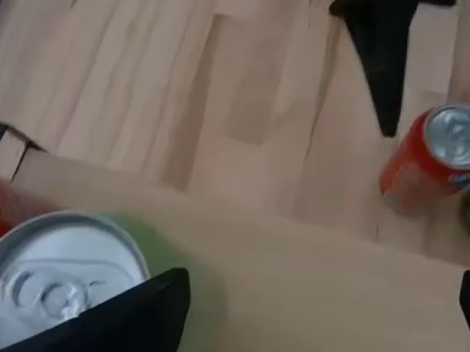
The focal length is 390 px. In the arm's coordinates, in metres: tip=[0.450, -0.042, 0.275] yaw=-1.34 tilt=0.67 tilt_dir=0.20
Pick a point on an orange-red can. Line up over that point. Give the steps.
Orange-red can: at (442, 151)
Spot straight below the gripper: (307, 322)
Offset right in the picture ≈ 0.099 m
Offset up in the picture ≈ 0.121 m
Picture right, in the arm's axes = (cos(yaw), sin(yaw)) = (cos(-1.34), sin(-1.34)) = (0.229, -0.973)
Picture up, in the arm's axes = (-sin(yaw), cos(yaw)) = (0.973, 0.229)
Move = offset right × picture right + offset up × picture up = 0.099 × (0.229, -0.973) + 0.121 × (0.973, 0.229) = (0.140, -0.069) m
Target = tip + move = (0.450, -0.042) + (0.140, -0.069) = (0.590, -0.111) m
Distance to move = √(0.140² + (-0.069)²) = 0.156 m
Lined up before the move (within 0.02 m)? 0.156 ≥ 0.02, so no
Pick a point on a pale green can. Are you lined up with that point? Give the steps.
Pale green can: at (49, 286)
Spot straight below the gripper: (307, 322)
Offset right in the picture ≈ -0.082 m
Offset up in the picture ≈ 0.001 m
Picture right, in the arm's axes = (cos(yaw), sin(yaw)) = (cos(-1.34), sin(-1.34)) = (0.229, -0.973)
Picture up, in the arm's axes = (-sin(yaw), cos(yaw)) = (0.973, 0.229)
Move = offset right × picture right + offset up × picture up = -0.082 × (0.229, -0.973) + 0.001 × (0.973, 0.229) = (-0.018, 0.080) m
Target = tip + move = (0.450, -0.042) + (-0.018, 0.080) = (0.432, 0.038) m
Distance to move = √((-0.018)² + 0.080²) = 0.082 m
Lined up (within 0.02 m)? 0.082 ≥ 0.02, so no
